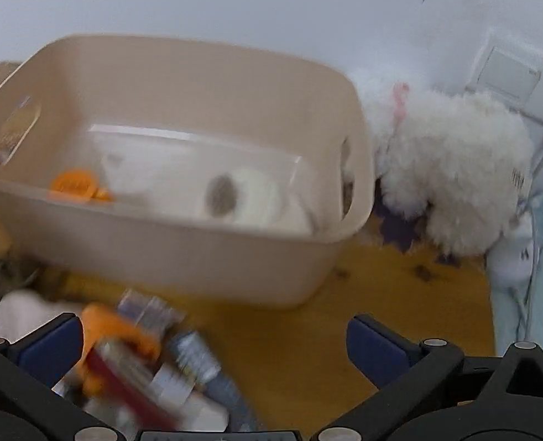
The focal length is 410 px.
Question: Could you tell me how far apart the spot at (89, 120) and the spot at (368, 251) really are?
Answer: 301 millimetres

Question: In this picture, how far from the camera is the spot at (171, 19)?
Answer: 404 millimetres

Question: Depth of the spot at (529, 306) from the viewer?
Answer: 392 millimetres

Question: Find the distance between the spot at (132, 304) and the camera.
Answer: 290 millimetres

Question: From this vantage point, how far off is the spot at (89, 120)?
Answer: 377 millimetres

